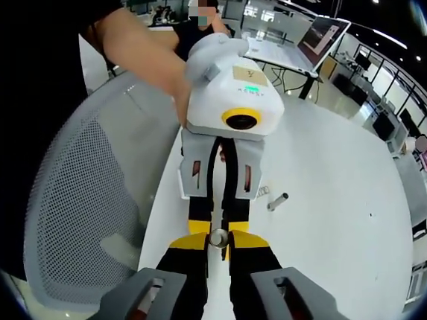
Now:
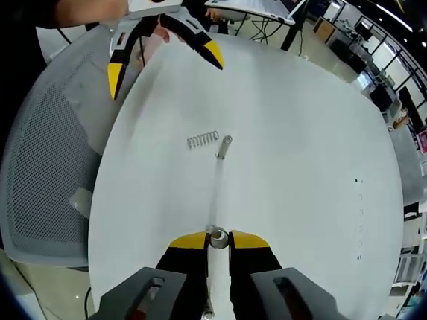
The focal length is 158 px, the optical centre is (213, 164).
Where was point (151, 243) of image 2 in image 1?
[212, 288]
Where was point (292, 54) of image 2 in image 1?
[310, 103]
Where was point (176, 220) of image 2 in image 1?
hidden
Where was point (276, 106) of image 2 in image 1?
[308, 159]
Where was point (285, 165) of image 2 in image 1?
[318, 212]
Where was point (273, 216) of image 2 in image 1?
[312, 254]
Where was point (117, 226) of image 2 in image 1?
hidden
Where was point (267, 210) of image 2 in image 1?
[307, 251]
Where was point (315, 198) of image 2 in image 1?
[340, 236]
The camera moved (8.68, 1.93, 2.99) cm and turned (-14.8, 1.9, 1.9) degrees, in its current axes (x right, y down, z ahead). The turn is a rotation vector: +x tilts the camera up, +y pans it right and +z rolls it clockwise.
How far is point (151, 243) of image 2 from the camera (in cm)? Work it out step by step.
In image 1: (212, 288)
Lens distortion: too large to triangulate
Depth by eye ≈ 19.8 cm
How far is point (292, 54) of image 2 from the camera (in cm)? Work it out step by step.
In image 1: (310, 103)
Lens distortion: too large to triangulate
Depth by eye ≈ 43.8 cm
